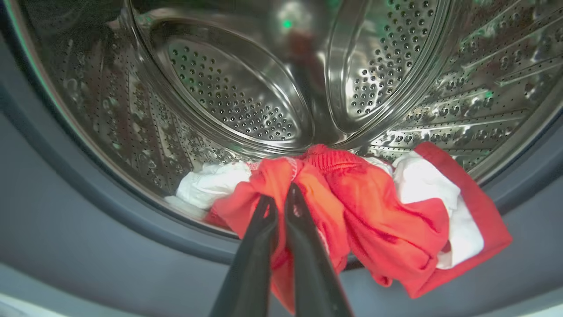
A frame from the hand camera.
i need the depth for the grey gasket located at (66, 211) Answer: The camera is 0.122 m from the grey gasket located at (66, 211).
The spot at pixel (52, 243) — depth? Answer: The spot at pixel (52, 243) sits about 0.110 m away.
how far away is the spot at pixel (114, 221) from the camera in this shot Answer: Its depth is about 0.150 m.
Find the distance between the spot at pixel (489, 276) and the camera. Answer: It's 0.118 m away.
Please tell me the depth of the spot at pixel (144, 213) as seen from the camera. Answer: The spot at pixel (144, 213) sits about 0.174 m away.
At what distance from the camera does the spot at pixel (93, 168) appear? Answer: Roughly 0.151 m.
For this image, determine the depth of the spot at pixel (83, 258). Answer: Maybe 0.123 m.
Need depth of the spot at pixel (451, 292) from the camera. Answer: Maybe 0.132 m.
